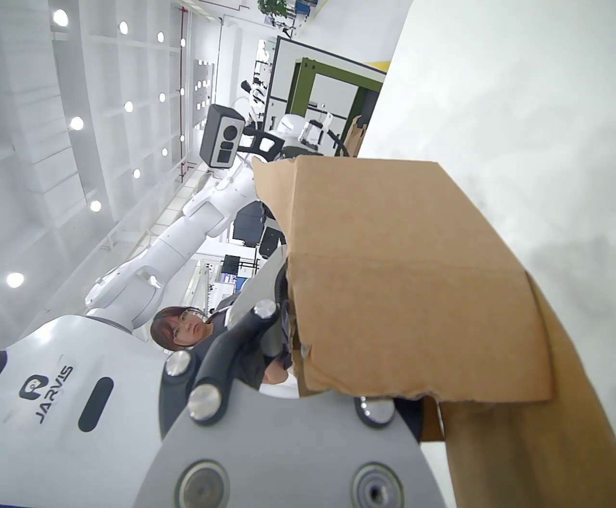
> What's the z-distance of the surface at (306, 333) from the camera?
That's 6.0 centimetres.
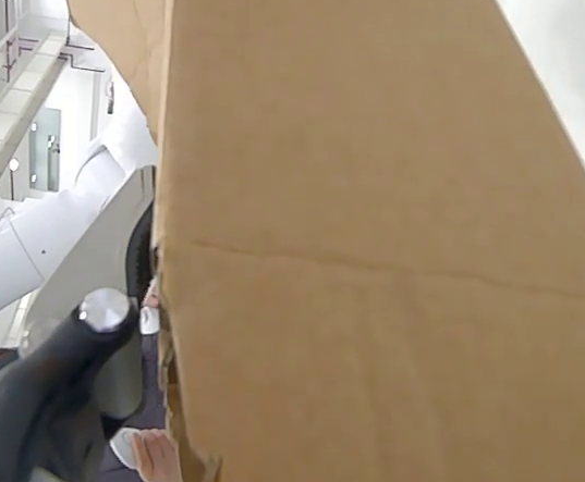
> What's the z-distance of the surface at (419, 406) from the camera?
That's 6.8 centimetres.
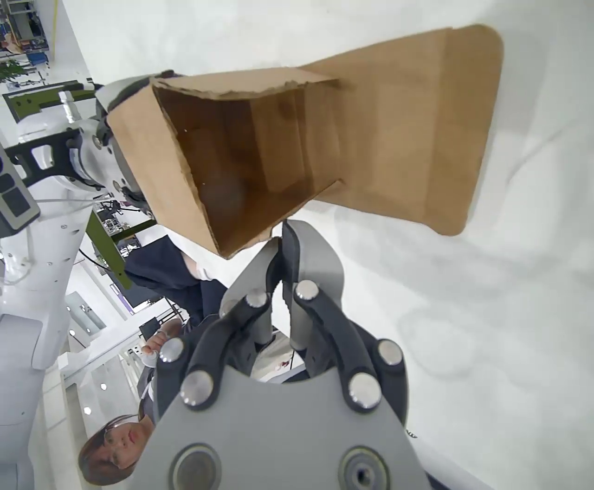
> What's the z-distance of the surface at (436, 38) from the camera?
That's 7.2 centimetres.
